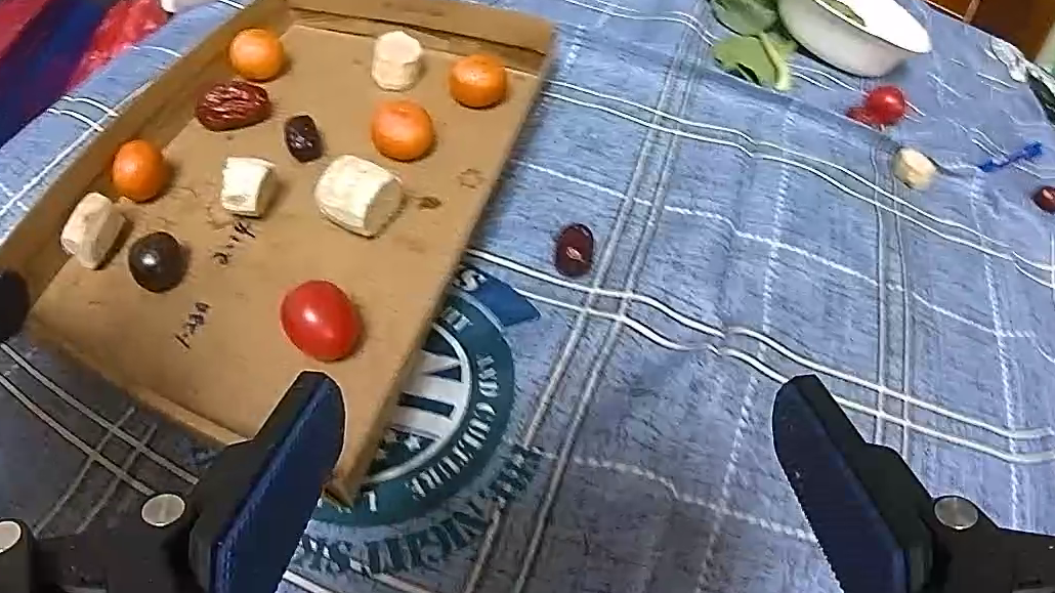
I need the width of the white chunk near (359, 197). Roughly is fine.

That'd be about 4 centimetres.

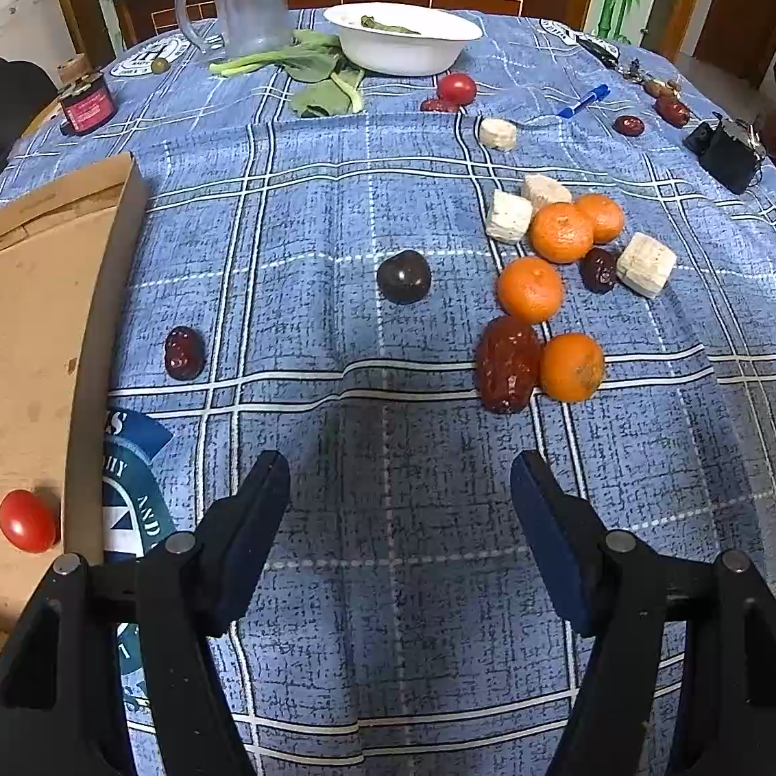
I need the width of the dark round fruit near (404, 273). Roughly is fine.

That'd be about 3 centimetres.

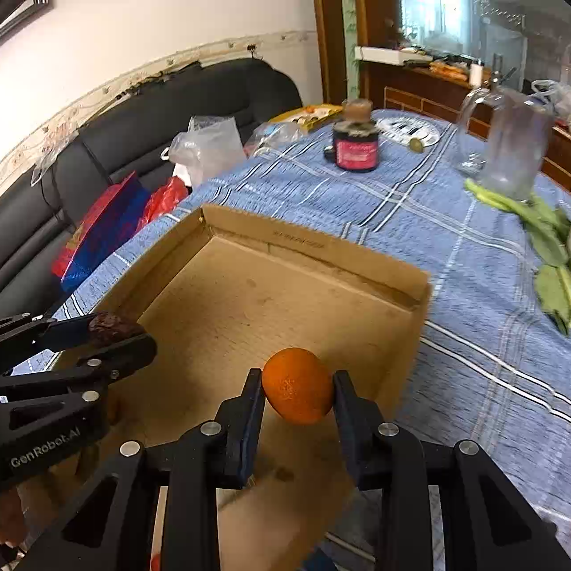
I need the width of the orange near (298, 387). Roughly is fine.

That'd be about 3 centimetres.

